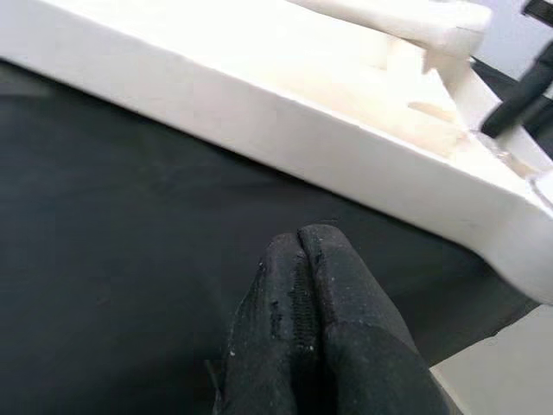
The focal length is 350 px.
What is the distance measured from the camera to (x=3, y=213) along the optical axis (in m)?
0.131

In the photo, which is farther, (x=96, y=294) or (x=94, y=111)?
(x=94, y=111)

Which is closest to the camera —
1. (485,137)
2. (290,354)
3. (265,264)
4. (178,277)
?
(290,354)

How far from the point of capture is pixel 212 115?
0.485 ft

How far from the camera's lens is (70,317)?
9.4cm

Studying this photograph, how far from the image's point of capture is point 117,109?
15.8 centimetres

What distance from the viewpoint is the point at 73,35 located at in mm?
138

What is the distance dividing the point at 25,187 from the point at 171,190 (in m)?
0.060

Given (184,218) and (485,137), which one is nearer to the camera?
(184,218)

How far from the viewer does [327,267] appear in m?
0.068

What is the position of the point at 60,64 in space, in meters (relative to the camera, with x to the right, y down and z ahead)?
(-0.092, -0.060, 0.147)

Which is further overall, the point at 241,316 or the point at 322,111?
the point at 322,111

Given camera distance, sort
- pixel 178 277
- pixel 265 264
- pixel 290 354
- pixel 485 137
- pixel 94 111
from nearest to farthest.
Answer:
pixel 290 354, pixel 265 264, pixel 178 277, pixel 94 111, pixel 485 137

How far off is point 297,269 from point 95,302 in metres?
0.064

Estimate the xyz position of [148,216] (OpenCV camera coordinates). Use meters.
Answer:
(-0.046, 0.003, 0.123)

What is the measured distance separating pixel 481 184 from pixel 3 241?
18.3cm

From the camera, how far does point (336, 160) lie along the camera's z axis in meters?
0.148

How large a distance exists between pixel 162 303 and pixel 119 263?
0.019 metres

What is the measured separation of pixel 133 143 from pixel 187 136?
0.078 feet

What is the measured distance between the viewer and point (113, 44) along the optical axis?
13.7 cm

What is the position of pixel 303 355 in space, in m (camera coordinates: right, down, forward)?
(0.004, 0.023, 0.055)

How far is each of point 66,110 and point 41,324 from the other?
0.311 feet

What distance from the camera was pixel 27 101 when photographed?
145 millimetres
